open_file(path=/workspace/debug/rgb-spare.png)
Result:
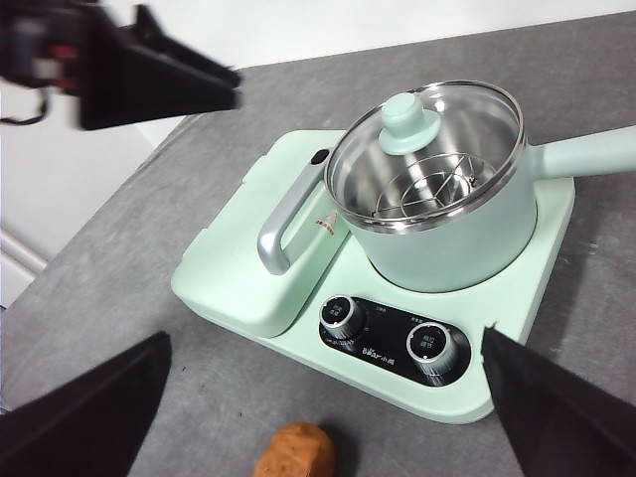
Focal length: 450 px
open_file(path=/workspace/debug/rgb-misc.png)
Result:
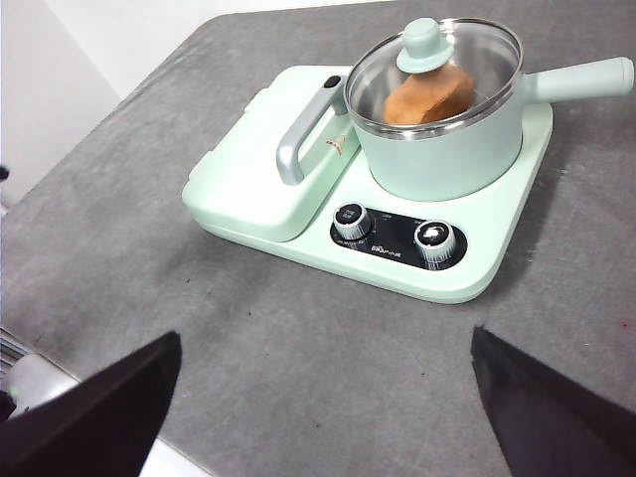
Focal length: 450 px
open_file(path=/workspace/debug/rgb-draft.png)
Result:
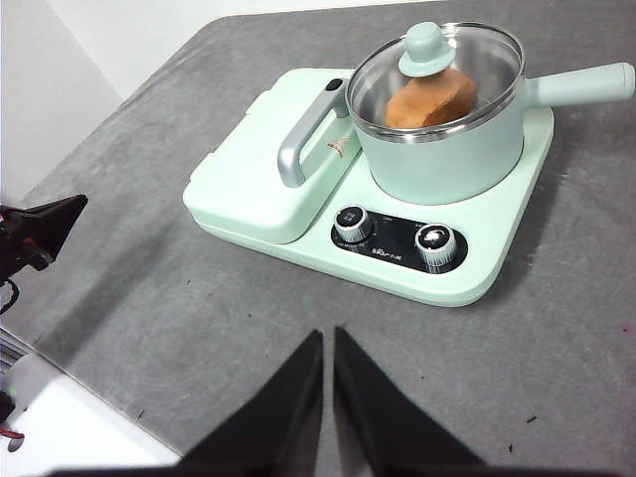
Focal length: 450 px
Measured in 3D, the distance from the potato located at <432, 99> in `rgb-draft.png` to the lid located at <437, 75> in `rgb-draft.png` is 22 millimeters.
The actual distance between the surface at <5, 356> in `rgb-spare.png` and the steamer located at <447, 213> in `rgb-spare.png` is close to 737 millimeters.
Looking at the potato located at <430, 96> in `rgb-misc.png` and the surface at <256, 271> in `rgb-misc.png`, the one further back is the surface at <256, 271> in `rgb-misc.png`.
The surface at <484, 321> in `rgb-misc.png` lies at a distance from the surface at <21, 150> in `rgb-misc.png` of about 1518 millimeters.
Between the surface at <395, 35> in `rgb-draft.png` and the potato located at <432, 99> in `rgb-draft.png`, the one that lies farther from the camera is the surface at <395, 35> in `rgb-draft.png`.
